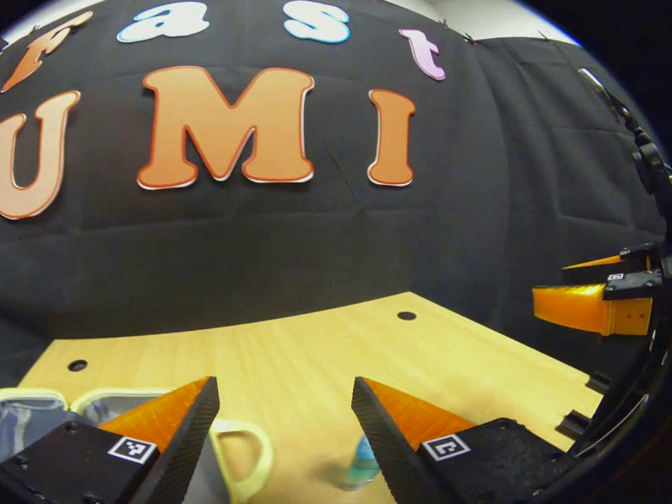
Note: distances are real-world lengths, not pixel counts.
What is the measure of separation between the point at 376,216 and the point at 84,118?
79.3 centimetres

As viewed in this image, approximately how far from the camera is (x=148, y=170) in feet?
1.422

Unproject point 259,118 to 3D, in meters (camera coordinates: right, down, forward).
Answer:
(-0.150, -0.333, 0.506)

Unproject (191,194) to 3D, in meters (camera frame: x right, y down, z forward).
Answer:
(-0.297, -0.143, 0.496)

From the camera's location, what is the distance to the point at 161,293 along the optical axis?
1.755 feet

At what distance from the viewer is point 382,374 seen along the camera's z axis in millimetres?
473

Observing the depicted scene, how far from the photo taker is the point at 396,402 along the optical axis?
113 millimetres

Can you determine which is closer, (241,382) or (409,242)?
(241,382)

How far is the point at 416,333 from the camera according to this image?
0.627 metres

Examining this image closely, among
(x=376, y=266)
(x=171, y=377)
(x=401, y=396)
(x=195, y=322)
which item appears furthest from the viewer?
(x=376, y=266)

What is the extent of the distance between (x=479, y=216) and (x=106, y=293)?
1.168m

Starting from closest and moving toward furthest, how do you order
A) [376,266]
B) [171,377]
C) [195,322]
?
[171,377]
[195,322]
[376,266]

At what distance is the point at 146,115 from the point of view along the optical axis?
1.311ft

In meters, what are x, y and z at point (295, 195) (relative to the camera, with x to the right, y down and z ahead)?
(-0.089, -0.148, 0.605)

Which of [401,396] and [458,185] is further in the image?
[458,185]

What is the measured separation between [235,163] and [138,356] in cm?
55.6

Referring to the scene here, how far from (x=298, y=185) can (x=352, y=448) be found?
591mm

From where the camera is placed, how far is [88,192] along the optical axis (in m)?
0.382

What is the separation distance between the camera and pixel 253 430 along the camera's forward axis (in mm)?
261

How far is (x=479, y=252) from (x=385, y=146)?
1.803 ft

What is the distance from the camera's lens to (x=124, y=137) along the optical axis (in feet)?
1.282

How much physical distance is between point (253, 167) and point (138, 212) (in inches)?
10.71
